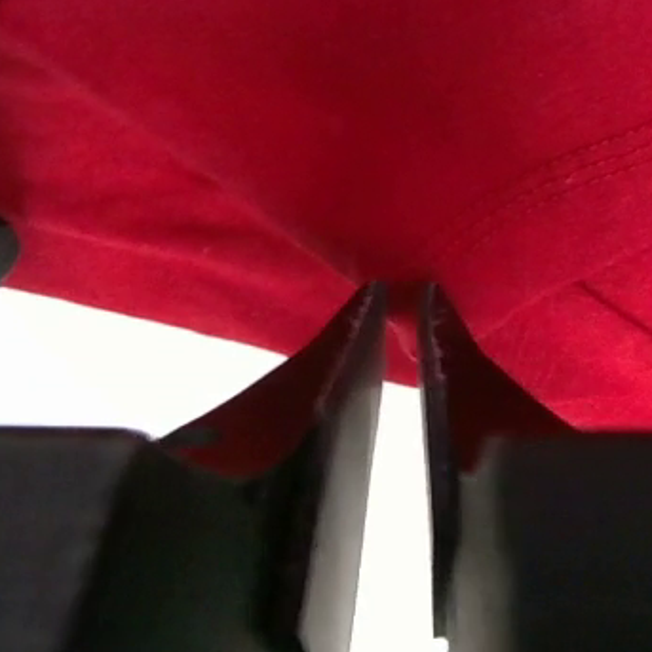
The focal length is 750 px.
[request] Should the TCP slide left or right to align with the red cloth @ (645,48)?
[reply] right
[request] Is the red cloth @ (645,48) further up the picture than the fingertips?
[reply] yes
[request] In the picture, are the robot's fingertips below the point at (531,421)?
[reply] no
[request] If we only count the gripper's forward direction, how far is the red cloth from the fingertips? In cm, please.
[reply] 2.0
